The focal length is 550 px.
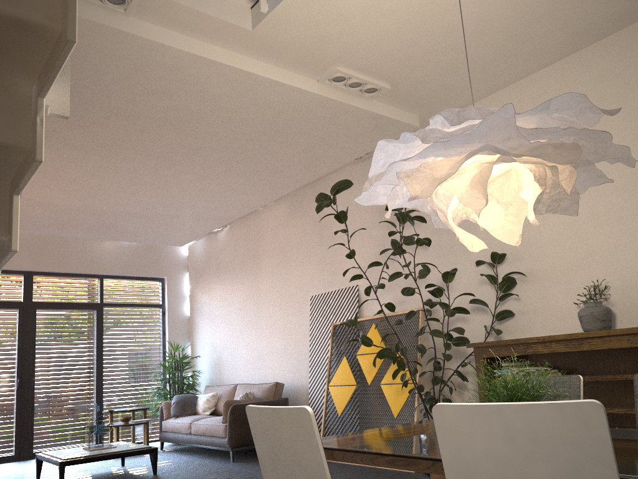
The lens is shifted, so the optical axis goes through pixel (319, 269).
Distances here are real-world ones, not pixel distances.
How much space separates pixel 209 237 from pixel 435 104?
5517 mm

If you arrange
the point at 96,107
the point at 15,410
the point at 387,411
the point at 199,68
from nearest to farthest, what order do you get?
the point at 199,68 < the point at 96,107 < the point at 387,411 < the point at 15,410

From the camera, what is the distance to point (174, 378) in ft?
29.3

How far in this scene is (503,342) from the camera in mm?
4591

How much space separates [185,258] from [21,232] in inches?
114

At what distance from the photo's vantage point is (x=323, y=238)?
24.0 feet

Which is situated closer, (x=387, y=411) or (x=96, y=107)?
(x=96, y=107)

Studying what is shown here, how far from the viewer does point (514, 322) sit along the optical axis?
5039 millimetres

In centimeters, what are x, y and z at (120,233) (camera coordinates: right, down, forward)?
(-321, -59, 893)

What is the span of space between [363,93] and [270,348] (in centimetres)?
427

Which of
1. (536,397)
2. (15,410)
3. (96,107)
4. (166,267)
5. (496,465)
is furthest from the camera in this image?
(166,267)

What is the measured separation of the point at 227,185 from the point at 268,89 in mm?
2466

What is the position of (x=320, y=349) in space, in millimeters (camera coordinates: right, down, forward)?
(20, 1024, 7094)

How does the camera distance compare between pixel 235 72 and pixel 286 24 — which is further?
pixel 235 72

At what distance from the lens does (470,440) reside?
1.44m

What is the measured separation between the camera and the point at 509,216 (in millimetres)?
2100

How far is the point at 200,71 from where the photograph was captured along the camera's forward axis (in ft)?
14.4

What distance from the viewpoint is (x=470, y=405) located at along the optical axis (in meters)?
1.43

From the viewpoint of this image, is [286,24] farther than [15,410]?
No

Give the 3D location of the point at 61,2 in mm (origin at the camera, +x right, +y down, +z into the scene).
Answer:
(-579, -601, 1244)

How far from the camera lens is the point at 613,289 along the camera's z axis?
437cm

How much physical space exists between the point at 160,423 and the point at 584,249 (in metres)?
6.54

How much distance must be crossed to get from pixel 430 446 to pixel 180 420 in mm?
6592
